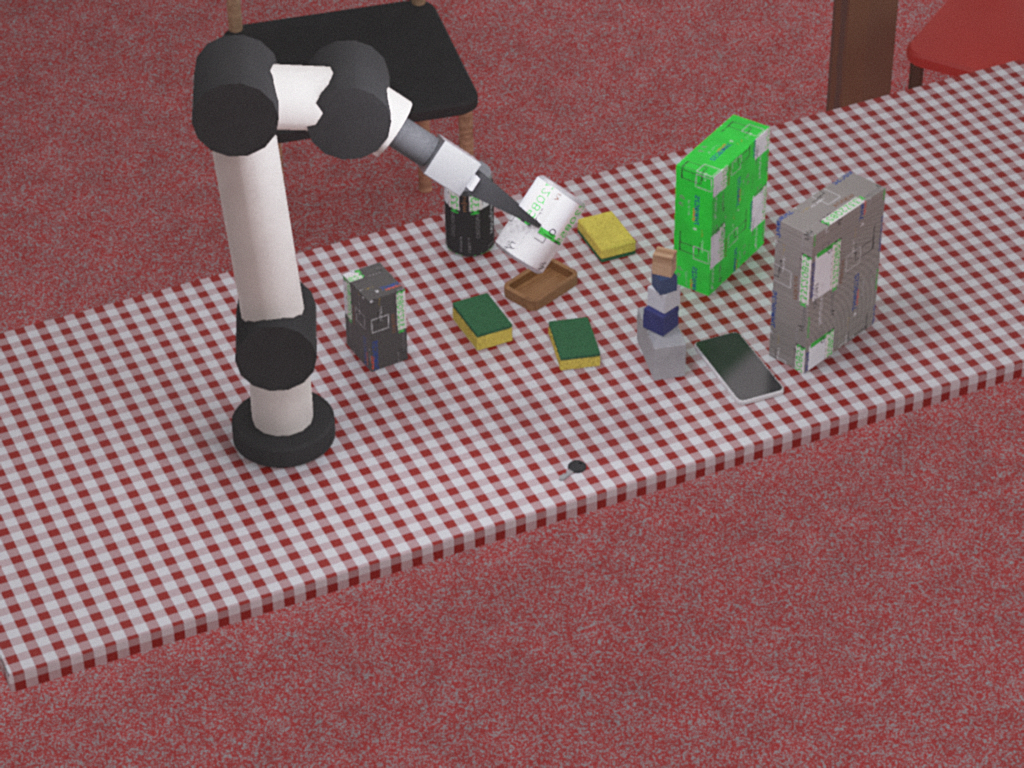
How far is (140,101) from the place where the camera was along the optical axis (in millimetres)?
6214

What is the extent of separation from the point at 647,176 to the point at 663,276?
19.65 inches

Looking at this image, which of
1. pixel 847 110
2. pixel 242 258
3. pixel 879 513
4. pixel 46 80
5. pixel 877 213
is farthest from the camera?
pixel 46 80

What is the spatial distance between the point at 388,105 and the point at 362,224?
2340mm

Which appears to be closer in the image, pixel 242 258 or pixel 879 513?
pixel 242 258

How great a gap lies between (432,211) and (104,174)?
732 millimetres

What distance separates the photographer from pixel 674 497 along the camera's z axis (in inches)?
201.09

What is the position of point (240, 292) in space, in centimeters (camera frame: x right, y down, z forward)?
(-35.5, -12.0, 360.2)

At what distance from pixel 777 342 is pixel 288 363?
2.354 feet

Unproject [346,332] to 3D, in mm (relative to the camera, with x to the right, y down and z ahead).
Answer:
(-236, -73, 3932)

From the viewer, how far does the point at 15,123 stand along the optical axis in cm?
614.7

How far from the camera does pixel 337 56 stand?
350.7cm

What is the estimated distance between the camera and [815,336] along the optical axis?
151.99 inches

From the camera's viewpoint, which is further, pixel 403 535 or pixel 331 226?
pixel 331 226

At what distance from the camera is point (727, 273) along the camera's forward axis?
4.059 meters

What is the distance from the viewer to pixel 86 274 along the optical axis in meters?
5.687

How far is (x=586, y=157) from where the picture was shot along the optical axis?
6014 millimetres
